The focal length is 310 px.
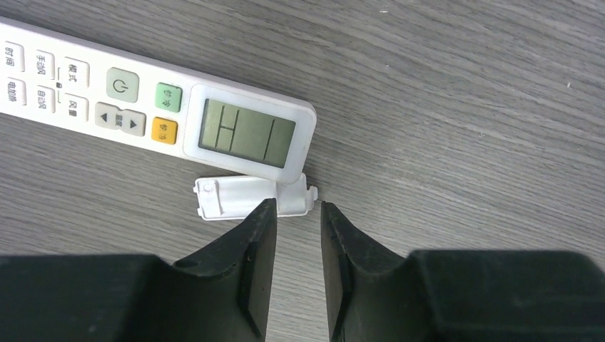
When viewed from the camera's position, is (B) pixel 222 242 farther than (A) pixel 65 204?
No

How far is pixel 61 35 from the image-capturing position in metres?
0.12

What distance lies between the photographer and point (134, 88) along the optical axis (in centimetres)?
12.0

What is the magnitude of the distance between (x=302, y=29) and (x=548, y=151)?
133mm

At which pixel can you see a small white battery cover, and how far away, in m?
[228,196], 0.158 m

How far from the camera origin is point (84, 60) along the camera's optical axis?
11.6 centimetres

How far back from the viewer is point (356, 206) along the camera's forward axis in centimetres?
16.1

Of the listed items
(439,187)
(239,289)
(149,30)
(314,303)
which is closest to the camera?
(239,289)

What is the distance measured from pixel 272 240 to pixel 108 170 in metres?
0.09

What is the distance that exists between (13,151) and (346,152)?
0.16 meters

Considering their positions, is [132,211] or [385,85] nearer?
[385,85]

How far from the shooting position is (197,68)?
0.14 m

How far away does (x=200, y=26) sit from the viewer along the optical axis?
130 millimetres

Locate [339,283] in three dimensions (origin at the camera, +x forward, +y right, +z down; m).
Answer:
(0.075, 0.009, 0.027)

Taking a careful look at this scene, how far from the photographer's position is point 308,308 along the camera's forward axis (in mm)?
186

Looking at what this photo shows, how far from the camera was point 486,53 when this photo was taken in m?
0.13

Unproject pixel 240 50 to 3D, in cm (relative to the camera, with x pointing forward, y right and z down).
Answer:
(13.4, -2.7, -5.3)

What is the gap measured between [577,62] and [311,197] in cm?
13.5
